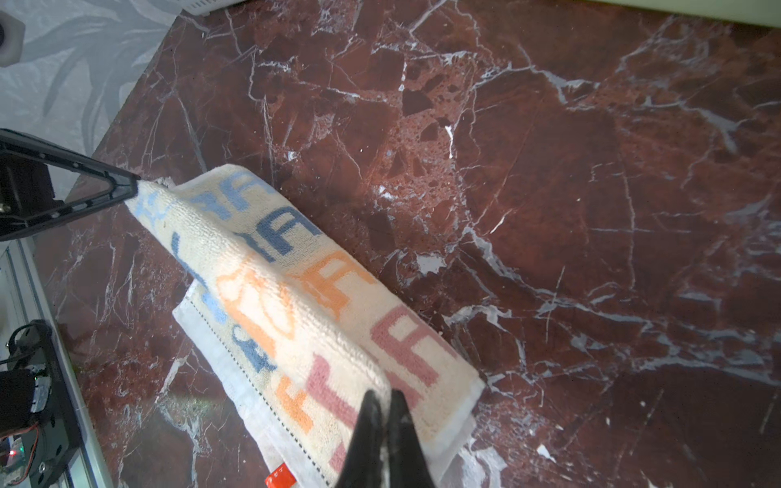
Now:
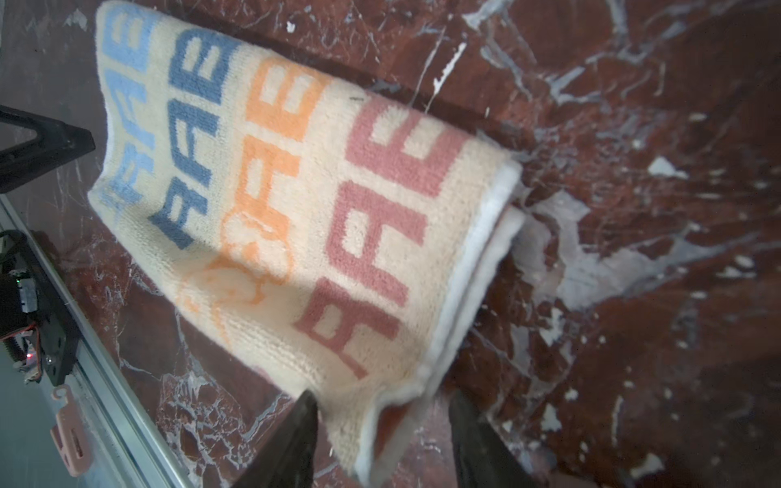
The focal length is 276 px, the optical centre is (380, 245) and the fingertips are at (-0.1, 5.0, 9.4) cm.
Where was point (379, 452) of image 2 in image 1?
out of view
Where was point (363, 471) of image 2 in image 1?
out of view
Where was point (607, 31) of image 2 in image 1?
[516, 359]
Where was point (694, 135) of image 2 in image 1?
[558, 438]
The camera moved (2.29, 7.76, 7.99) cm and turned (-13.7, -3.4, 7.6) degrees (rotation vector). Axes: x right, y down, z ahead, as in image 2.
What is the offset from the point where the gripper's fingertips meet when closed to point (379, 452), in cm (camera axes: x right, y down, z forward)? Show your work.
Match in image 1: out of view, so can't triangulate
Depth by eye ≈ 9.1 cm
Right of the camera ≈ 0.0 cm
Down from the camera ≈ 6.4 cm
Offset = (right, down, depth) - fingertips = (0.0, 6.4, 9.1) - (-0.1, 5.0, 9.4) = (0.1, 1.4, -0.3) cm
Between the fingers? maybe
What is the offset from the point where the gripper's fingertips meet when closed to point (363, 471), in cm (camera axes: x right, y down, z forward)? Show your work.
Match in image 1: out of view, so can't triangulate
Depth by eye ≈ 8.5 cm
Right of the camera ≈ -0.5 cm
Down from the camera ≈ 6.5 cm
Offset = (right, down, depth) - fingertips = (-0.5, 6.5, 8.5) - (-0.1, 5.0, 9.4) = (-0.4, 1.5, -0.9) cm
Between the fingers? yes
